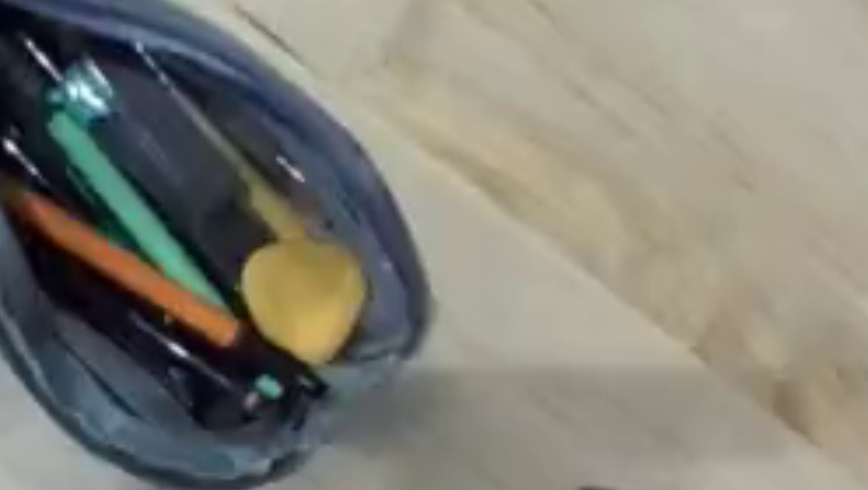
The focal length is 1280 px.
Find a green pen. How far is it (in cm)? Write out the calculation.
Location: (131, 201)
Opposite edges: (52, 114), (200, 296)
Span in the image = sqrt((200 - 52)**2 + (296 - 114)**2) = 235 px
Real span ~ 7.3 cm
Depth = focal length * real span / span in the image = 1280 * 7.3 / 235 = 39.8 cm
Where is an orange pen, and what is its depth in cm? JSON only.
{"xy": [110, 271], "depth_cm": 40.6}
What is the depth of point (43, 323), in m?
0.365
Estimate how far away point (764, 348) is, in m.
0.442
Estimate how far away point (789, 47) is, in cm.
43.6
